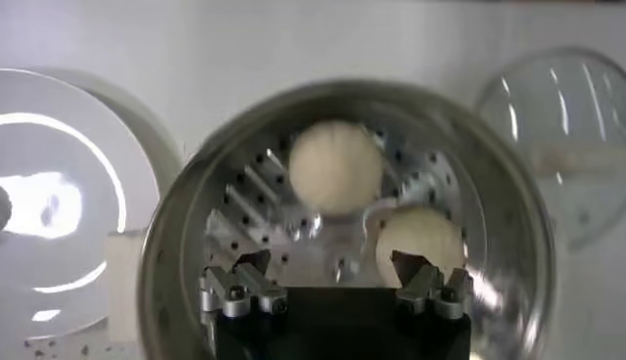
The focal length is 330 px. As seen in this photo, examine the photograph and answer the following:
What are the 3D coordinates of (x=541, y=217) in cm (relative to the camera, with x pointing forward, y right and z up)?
(24.0, 16.8, -2.5)

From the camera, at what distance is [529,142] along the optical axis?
1.505 ft

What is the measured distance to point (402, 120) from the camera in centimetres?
27.7

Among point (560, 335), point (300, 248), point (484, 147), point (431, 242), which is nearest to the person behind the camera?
point (484, 147)

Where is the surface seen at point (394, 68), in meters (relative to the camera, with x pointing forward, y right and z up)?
(0.429, 0.104, 0.152)

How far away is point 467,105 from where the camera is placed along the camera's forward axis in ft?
1.460

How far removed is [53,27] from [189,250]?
0.330 meters

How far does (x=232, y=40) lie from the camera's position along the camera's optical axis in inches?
15.84

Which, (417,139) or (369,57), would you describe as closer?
(417,139)

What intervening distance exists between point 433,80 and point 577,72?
0.213m

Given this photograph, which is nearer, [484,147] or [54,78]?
[484,147]

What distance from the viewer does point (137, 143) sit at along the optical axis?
37.8cm

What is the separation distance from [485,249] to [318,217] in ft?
0.522

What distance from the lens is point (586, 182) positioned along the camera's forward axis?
47.7cm

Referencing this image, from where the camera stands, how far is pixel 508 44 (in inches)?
17.42

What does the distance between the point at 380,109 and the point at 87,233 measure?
39.0 centimetres

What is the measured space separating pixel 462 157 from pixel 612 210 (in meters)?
0.392

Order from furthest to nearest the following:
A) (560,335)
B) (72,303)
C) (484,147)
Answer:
(560,335), (72,303), (484,147)

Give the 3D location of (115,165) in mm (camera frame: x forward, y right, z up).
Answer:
(394, -246, 22)

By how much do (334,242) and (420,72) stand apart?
0.898 ft

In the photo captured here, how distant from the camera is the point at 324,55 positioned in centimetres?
41.7

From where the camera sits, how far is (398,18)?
422 mm

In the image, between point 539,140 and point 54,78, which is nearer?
point 54,78
